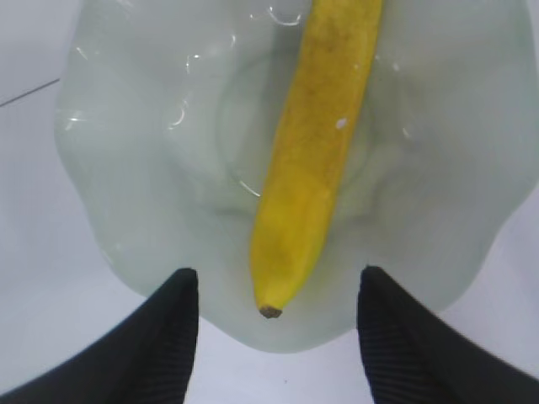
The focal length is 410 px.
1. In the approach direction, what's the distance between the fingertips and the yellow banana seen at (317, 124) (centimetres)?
9 centimetres along the approach axis.
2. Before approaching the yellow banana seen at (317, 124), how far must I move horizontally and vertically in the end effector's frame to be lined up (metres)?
You'd move 0.02 metres to the right and 0.03 metres up.
